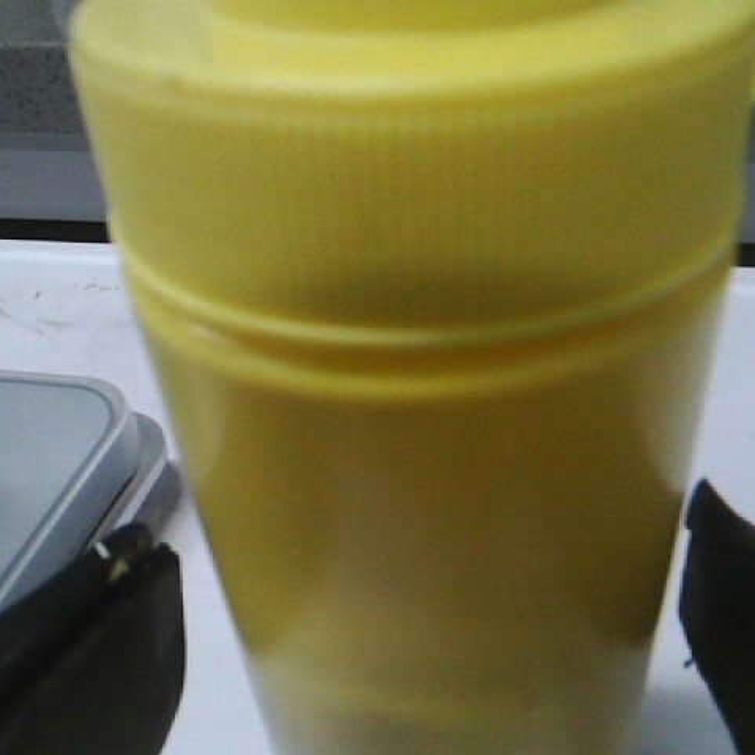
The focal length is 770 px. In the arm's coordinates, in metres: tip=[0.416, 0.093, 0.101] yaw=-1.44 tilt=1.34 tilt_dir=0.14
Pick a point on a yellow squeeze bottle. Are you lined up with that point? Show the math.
Yellow squeeze bottle: pixel (426, 232)
Spot straight below the gripper: (429, 573)
Gap right in the picture ≈ 0.004 m
Gap up in the picture ≈ -0.010 m, after correcting for the viewing angle (in raw pixels, the point is above the landing spot)
Picture right, in the arm's axes = (cos(yaw), sin(yaw)) = (cos(-1.44), sin(-1.44)) = (0.130, -0.991)
Picture up, in the arm's axes = (-sin(yaw), cos(yaw)) = (0.991, 0.130)
Move = gap right * picture right + gap up * picture up = 0.004 * (0.130, -0.991) + (-0.010) * (0.991, 0.130) = (-0.009, -0.005) m
Goal = tip + move = (0.416, 0.093) + (-0.009, -0.005) = (0.407, 0.088) m
Length of the move = sqrt((-0.009)^2 + (-0.005)^2) = 0.010 m
Lined up (within 0.02 m)? 0.010 < 0.02, so yes
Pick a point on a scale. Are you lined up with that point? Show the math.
Scale: pixel (30, 464)
Spot straight below the gripper: (429, 573)
Gap right in the picture ≈ -0.106 m
Gap up in the picture ≈ 0.077 m
Picture right, in the arm's axes = (cos(yaw), sin(yaw)) = (cos(-1.44), sin(-1.44)) = (0.130, -0.991)
Picture up, in the arm's axes = (-sin(yaw), cos(yaw)) = (0.991, 0.130)
Move = gap right * picture right + gap up * picture up = -0.106 * (0.130, -0.991) + 0.077 * (0.991, 0.130) = (0.063, 0.115) m
Goal = tip + move = (0.416, 0.093) + (0.063, 0.115) = (0.479, 0.208) m
Length of the move = sqrt(0.063^2 + 0.115^2) = 0.131 m
Lined up (within 0.02 m)? 0.131 >= 0.02, so no
